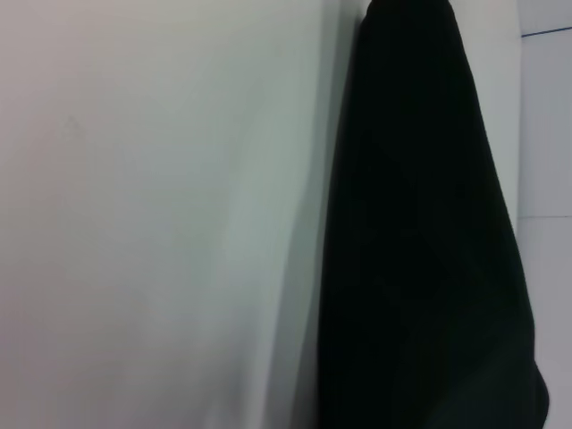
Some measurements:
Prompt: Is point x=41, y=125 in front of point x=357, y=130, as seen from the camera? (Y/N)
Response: Y

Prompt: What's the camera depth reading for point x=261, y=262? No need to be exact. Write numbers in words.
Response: twenty centimetres

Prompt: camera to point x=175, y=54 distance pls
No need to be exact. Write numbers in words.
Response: sixteen centimetres

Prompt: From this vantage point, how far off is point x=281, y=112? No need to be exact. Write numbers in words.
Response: twenty-one centimetres

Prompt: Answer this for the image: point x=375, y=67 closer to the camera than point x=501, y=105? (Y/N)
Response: Y

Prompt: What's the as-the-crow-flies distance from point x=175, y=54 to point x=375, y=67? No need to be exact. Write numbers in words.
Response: fourteen centimetres

